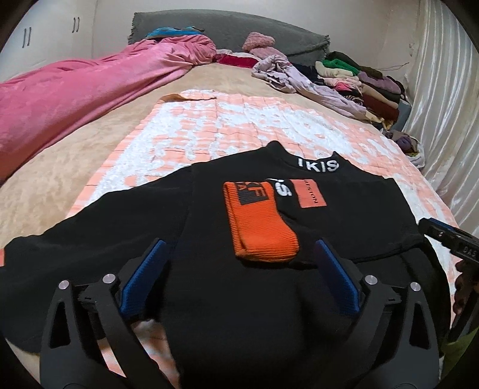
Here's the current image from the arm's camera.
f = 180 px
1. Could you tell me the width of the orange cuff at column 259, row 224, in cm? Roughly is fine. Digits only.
5
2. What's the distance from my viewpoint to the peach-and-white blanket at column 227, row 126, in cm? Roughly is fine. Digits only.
34
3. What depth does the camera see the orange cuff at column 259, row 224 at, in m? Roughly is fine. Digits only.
0.17
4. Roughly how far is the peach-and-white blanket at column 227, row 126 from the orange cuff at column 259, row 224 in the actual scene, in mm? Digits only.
239
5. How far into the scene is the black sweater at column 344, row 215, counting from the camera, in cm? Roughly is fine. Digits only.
20
